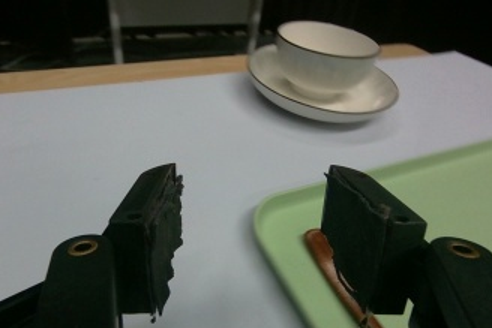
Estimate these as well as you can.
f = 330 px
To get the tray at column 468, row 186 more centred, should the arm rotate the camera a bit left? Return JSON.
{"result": "no"}
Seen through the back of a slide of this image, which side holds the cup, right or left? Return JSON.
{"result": "left"}
